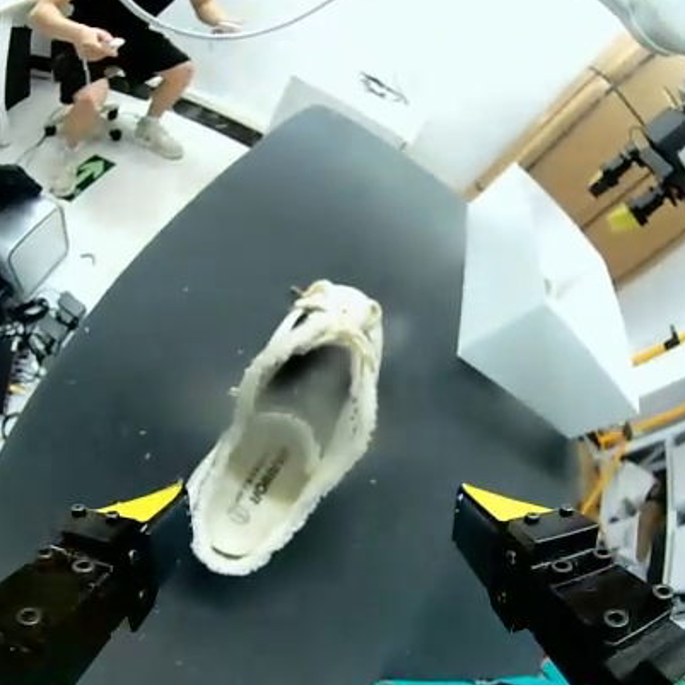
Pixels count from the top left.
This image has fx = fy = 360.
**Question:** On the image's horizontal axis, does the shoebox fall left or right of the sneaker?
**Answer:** Right

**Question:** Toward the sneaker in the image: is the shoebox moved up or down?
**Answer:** Down

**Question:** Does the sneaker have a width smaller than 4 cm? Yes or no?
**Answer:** No

